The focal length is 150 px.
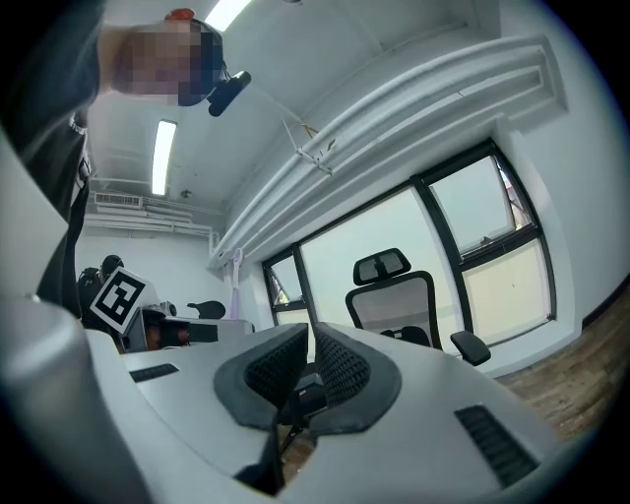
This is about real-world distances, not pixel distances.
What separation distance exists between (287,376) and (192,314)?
307.1 cm

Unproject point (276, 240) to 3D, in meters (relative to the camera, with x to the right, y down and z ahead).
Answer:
(-0.521, -0.110, 2.009)

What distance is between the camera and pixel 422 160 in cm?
98.5

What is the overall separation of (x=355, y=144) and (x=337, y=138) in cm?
15.5

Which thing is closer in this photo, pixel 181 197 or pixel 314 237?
pixel 314 237

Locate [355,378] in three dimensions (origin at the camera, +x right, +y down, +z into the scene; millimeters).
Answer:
(22, 68, 62)

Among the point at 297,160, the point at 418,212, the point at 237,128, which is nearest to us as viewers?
the point at 297,160

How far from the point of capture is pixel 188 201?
2430mm

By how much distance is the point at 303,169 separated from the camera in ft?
3.943

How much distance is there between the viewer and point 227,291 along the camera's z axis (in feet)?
8.508

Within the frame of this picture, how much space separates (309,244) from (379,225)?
96.9cm

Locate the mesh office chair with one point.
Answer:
(394, 294)

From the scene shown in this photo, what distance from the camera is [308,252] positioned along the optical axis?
2.070m

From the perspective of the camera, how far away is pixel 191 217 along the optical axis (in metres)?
2.394

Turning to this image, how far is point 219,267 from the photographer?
2711 millimetres

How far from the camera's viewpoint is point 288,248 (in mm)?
2252

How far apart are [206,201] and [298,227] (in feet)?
7.841

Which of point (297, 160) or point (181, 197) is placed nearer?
point (297, 160)
